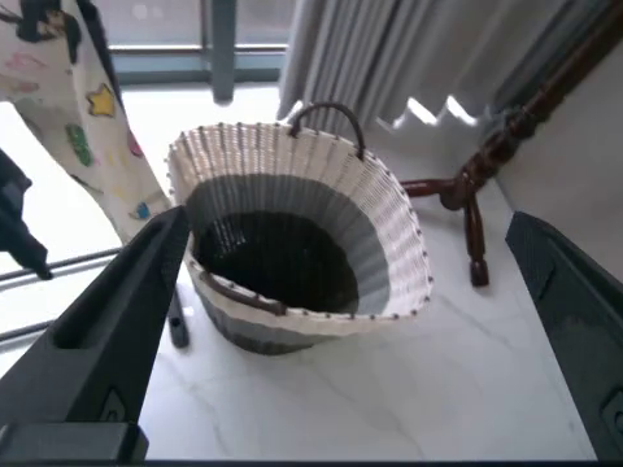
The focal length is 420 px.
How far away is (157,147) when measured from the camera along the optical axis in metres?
1.231

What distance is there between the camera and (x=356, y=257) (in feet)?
3.223

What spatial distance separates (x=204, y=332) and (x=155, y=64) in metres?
0.876

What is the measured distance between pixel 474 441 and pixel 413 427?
174 millimetres

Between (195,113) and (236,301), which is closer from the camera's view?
(236,301)

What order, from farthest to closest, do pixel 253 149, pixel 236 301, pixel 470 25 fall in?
pixel 470 25
pixel 253 149
pixel 236 301

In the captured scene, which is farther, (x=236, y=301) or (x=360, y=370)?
(x=360, y=370)

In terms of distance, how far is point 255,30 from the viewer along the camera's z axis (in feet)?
4.659

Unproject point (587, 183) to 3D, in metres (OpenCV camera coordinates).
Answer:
(0.788, -0.142, 1.176)

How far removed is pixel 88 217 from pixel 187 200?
431 millimetres

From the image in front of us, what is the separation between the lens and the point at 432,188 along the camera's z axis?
4.137ft

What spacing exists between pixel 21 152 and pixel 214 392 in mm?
828

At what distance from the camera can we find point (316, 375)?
1.095m

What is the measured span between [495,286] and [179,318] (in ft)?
3.161

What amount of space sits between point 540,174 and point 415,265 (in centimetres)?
80.8

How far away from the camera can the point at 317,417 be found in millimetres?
1059

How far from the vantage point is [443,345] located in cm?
121.7

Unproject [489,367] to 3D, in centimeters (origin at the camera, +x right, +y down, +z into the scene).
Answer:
(52.2, 39.2, 121.2)

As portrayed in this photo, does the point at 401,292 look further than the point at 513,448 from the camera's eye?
No

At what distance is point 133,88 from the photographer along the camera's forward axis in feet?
4.404

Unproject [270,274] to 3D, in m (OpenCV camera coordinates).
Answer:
(-0.104, 0.105, 1.083)

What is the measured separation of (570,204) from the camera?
123.9 centimetres

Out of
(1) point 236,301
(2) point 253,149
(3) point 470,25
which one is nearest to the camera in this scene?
(1) point 236,301
